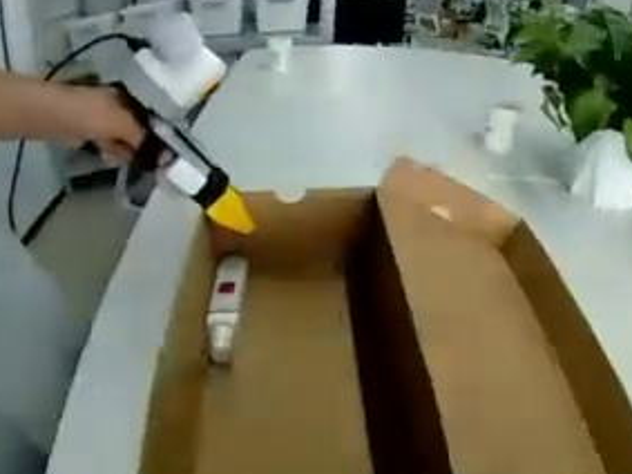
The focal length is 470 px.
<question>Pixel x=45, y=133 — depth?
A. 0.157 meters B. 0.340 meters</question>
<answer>B</answer>
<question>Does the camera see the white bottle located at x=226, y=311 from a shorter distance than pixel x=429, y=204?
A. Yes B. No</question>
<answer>A</answer>
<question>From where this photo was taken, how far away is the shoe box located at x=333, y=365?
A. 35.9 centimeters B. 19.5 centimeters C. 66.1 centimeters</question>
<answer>A</answer>
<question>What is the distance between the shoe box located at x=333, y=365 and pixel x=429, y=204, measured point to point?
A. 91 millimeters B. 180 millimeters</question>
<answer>B</answer>
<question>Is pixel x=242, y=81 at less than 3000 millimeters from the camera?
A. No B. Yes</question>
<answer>B</answer>
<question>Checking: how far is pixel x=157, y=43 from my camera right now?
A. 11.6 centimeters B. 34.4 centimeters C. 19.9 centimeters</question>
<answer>B</answer>
